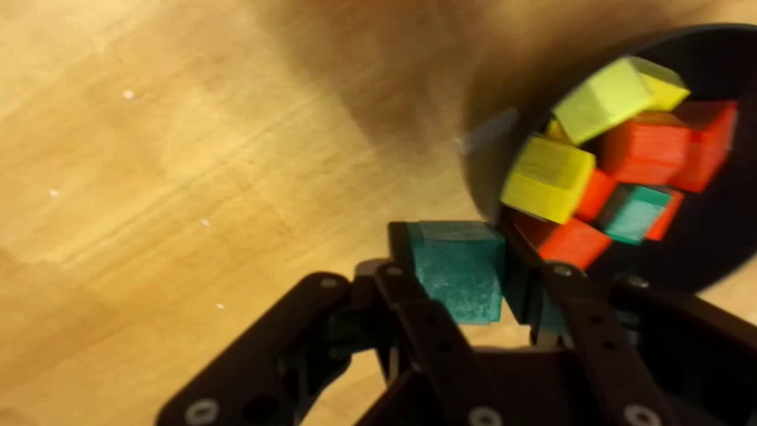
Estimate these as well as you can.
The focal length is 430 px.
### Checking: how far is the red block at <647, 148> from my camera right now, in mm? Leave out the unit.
221

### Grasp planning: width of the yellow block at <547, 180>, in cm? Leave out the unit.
3.8

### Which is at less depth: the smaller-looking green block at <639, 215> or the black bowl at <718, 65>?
black bowl

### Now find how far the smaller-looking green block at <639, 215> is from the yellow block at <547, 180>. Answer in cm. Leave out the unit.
6.6

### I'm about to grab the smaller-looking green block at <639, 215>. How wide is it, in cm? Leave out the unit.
2.9

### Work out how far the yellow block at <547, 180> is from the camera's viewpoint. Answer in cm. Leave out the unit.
22.3

